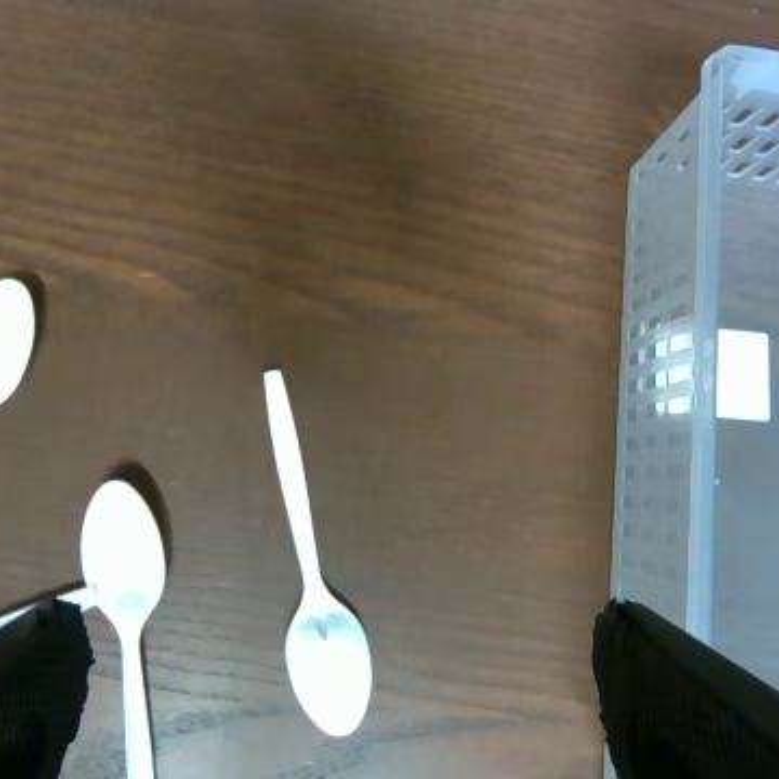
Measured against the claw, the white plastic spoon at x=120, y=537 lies left.
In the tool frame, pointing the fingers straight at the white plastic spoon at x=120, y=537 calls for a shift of 9.5 cm left and 12.4 cm down.
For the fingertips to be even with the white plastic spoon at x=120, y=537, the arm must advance 18.1 cm.
